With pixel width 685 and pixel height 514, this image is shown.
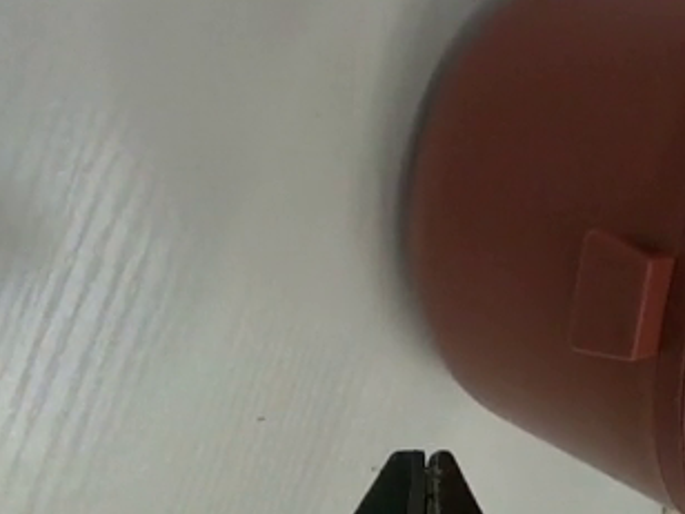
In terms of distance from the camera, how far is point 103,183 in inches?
7.41

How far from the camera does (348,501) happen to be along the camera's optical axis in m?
0.257

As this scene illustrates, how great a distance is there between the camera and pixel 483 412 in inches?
11.27

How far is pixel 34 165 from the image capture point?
0.179 metres

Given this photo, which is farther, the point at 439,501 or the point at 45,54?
the point at 45,54

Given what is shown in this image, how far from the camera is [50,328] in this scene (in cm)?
18.9

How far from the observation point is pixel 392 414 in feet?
0.851

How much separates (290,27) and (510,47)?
0.056 meters

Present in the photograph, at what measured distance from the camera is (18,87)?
0.571 feet

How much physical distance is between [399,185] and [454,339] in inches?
1.74

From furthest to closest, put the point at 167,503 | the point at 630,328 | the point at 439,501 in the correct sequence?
the point at 167,503, the point at 630,328, the point at 439,501

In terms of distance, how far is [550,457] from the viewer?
1.045 feet

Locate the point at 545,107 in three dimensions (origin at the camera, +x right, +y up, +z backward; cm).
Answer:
(4.7, 3.4, -20.3)

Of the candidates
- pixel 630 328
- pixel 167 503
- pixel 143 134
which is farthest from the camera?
pixel 167 503

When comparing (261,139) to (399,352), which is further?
(399,352)

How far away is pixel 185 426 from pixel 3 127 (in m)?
0.082

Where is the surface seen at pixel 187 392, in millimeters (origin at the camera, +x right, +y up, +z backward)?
(-37, -33, -213)

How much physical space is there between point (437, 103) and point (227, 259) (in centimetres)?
7.2

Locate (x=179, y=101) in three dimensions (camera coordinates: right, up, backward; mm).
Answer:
(-35, 33, -194)

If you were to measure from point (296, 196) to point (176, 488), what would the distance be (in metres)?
0.079

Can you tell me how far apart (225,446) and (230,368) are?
0.022 metres

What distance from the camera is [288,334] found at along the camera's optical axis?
0.746 ft

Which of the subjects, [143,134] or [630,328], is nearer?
[630,328]
